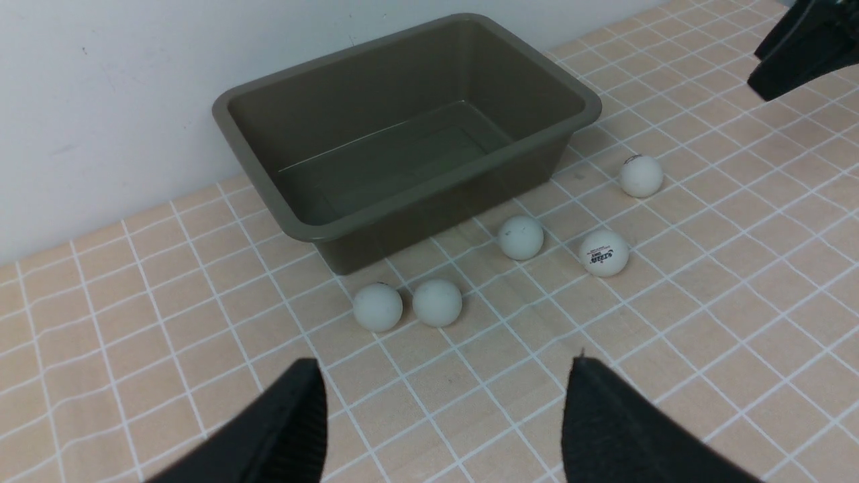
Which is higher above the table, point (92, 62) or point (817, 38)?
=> Point (817, 38).
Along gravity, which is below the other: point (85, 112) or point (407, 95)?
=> Point (407, 95).
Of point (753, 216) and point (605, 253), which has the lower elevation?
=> Point (753, 216).
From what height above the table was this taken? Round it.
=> 41cm.
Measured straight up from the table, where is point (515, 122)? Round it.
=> 2cm.
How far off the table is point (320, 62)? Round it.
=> 9cm.
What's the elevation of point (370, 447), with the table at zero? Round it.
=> 0cm.
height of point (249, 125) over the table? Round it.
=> 6cm.
